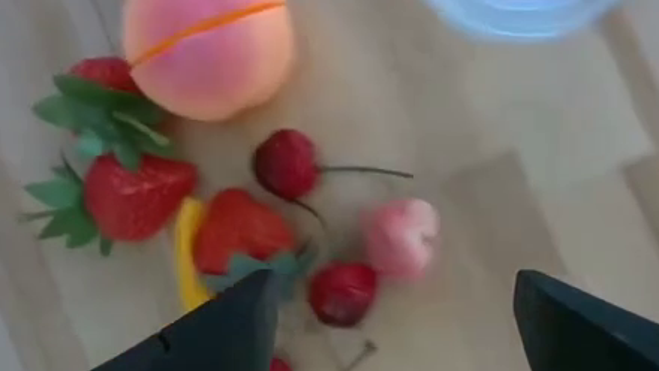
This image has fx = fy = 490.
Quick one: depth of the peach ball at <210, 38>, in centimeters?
About 14.2cm.

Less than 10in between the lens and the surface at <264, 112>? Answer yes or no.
yes

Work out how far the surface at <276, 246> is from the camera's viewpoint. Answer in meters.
Its depth is about 0.155m.

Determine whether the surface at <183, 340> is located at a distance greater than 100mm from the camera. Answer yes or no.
no

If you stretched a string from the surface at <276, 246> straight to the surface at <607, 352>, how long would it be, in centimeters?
Approximately 10.3cm.

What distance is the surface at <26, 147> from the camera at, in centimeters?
Estimated at 19.5cm.

